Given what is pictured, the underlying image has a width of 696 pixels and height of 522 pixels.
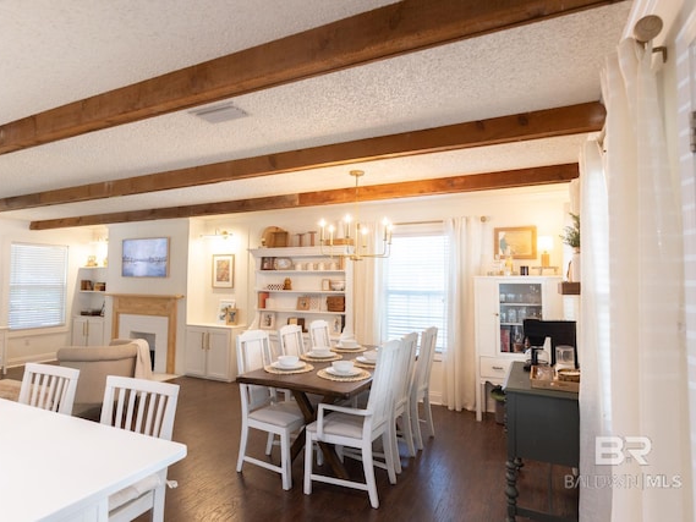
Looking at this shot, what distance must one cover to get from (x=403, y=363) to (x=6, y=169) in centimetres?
421

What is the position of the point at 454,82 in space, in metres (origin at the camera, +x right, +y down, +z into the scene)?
(0.57, -0.97, 2.27)

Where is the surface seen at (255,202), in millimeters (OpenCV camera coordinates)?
(-1201, -756, 5305)

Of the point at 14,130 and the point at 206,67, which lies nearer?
the point at 206,67

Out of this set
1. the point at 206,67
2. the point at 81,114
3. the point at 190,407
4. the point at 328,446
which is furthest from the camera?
the point at 190,407

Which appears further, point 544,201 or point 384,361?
point 544,201

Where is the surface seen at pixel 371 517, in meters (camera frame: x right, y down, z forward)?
(0.15, 1.65, 2.66)

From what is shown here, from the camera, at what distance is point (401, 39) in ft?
5.35

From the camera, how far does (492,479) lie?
3.23 meters

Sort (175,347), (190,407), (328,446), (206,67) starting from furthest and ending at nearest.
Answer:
(175,347) > (190,407) > (328,446) > (206,67)

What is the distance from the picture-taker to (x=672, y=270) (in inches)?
51.7

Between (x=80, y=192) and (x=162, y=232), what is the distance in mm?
2206

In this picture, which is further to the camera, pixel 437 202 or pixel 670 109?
pixel 437 202

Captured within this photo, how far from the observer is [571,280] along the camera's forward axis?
2.78 metres

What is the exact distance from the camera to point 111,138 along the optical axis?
10.3 ft

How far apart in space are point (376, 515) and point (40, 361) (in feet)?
24.2

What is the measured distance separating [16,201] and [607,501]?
6.61 m

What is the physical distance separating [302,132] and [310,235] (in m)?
3.07

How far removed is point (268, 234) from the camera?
19.9 ft

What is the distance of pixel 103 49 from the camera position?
6.25 feet

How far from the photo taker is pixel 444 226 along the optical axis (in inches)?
205

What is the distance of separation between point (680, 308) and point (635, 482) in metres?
0.58

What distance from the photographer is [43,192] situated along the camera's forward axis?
4959 mm
